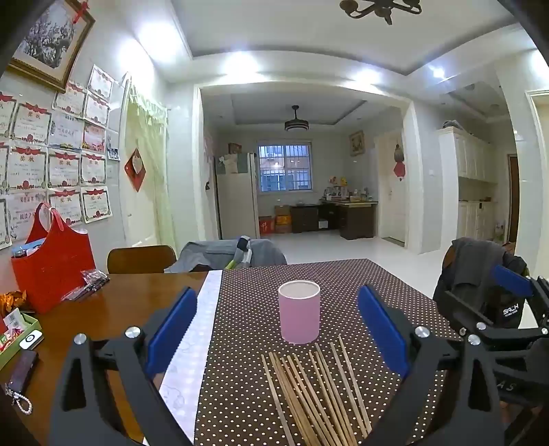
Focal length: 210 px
In terms of depth, which comes first from the camera: the white runner located at column 195, row 342 or the brown polka-dot cloth located at column 343, row 284?
white runner
Camera distance of the pink cylindrical cup located at column 299, row 311 in inches?
14.7
Which is farther from the spot the photo was taken from, point column 391, row 199 or the bare wooden table located at column 130, row 301?
point column 391, row 199
Which of these two is further from the camera: point column 128, row 317, point column 340, row 179?
point column 340, row 179
